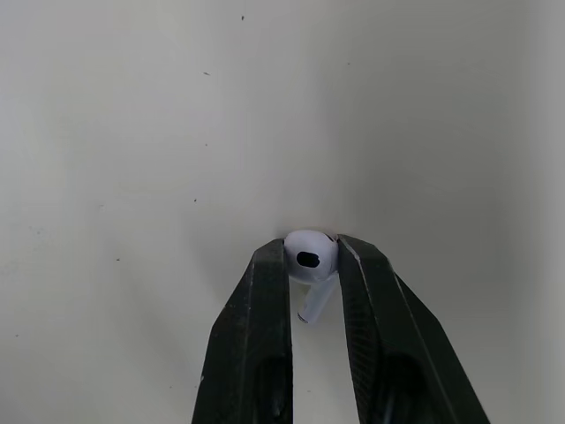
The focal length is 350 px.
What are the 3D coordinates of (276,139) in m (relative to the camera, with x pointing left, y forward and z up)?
(0.002, 0.091, 0.020)

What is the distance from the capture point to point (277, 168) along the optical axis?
9.5cm

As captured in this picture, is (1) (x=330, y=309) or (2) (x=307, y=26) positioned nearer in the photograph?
(2) (x=307, y=26)

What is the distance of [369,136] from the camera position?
9.0cm

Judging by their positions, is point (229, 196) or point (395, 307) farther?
point (229, 196)

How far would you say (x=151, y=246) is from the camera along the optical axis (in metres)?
0.11

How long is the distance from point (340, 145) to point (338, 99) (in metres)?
0.01

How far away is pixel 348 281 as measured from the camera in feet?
0.27

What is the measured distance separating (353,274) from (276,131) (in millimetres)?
41

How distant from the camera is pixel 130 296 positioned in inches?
4.49

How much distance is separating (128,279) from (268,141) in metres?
0.07

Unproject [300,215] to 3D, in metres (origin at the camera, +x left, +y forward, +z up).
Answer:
(-0.005, 0.100, 0.000)

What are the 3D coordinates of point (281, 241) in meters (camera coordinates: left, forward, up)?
(0.001, 0.092, -0.007)

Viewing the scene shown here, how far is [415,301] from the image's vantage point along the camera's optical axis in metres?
0.07

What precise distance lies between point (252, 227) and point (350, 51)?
54mm

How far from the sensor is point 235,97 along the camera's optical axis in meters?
0.09

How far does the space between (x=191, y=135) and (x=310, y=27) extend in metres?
0.04

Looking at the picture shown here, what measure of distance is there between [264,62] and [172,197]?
46mm

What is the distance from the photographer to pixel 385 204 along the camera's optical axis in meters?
0.10

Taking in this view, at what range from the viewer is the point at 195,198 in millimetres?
100

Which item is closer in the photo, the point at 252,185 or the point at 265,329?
the point at 265,329
